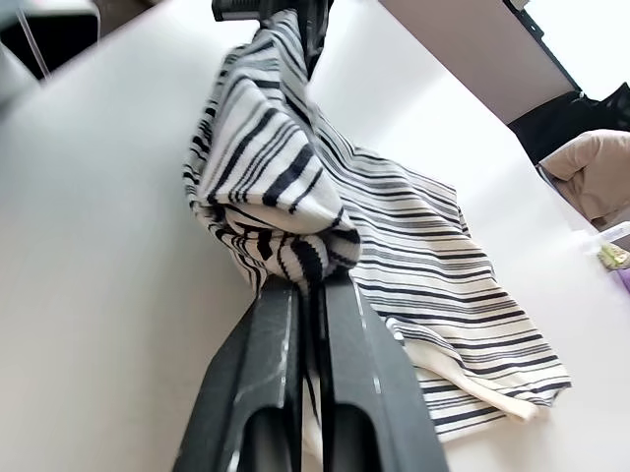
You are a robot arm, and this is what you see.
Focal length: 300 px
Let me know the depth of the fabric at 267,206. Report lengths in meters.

0.077 meters.

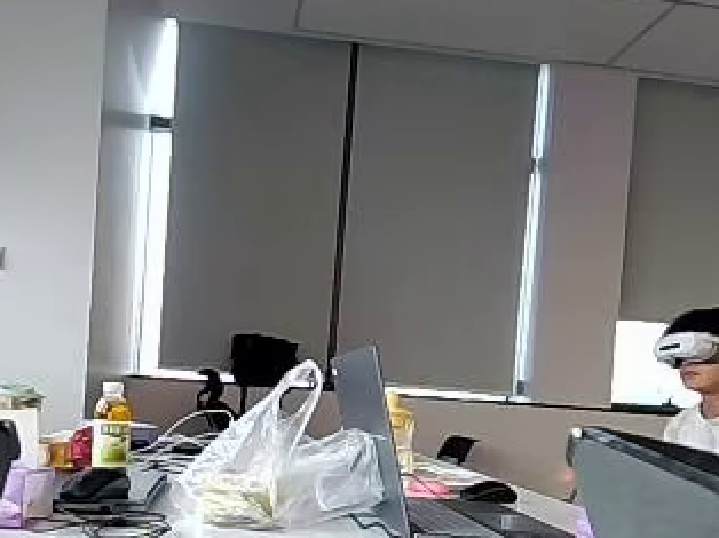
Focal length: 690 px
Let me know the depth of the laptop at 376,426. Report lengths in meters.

0.881 meters.

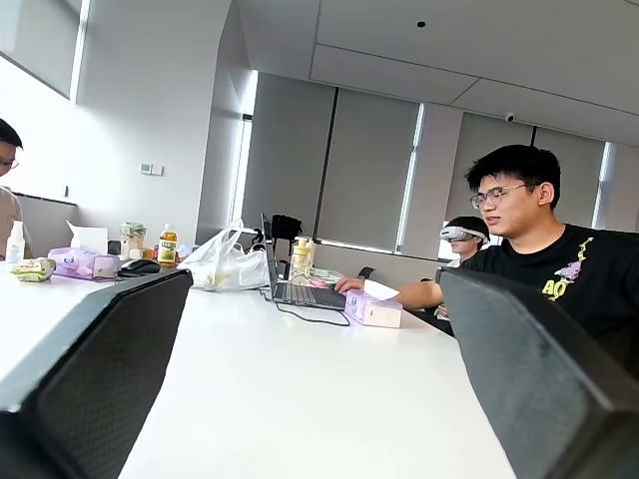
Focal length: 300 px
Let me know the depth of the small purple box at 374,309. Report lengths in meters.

0.686 meters.

